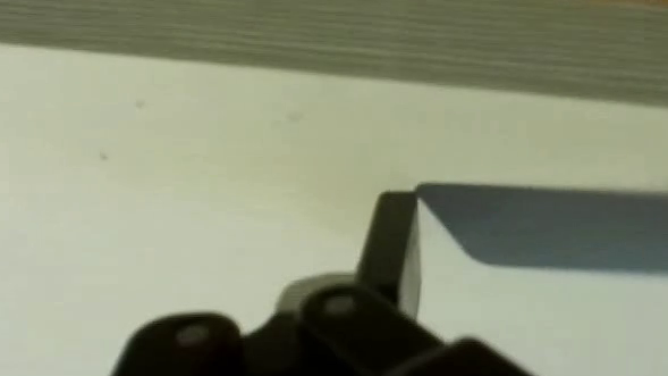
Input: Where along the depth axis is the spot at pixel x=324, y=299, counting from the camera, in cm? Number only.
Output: 11.9
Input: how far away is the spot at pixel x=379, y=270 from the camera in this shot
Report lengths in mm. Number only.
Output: 130
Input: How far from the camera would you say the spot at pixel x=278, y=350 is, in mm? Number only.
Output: 119
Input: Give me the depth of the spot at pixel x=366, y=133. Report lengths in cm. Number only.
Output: 15.7
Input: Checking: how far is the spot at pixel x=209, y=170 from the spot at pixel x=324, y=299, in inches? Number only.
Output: 2.2
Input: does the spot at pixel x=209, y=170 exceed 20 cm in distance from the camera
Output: Nope.
